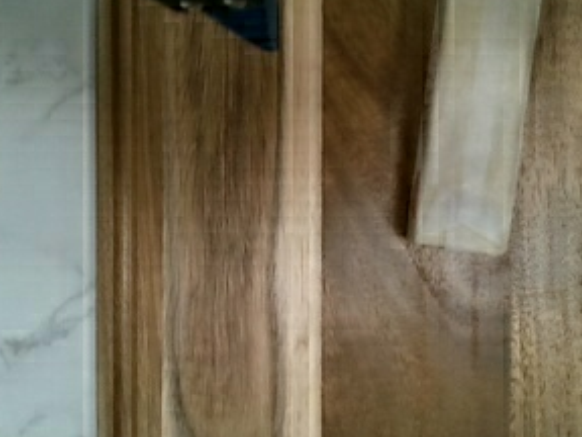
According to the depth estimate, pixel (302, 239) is 247 mm from the camera.
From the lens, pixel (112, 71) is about 257 mm away.
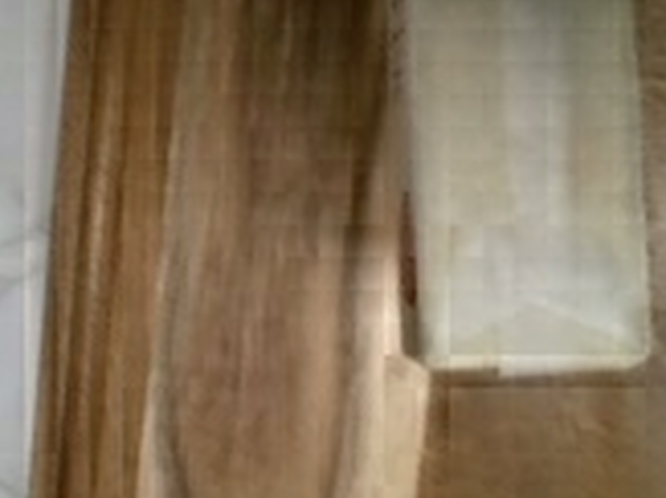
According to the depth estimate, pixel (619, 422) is 277 mm from the camera.
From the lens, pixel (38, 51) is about 299 mm away.
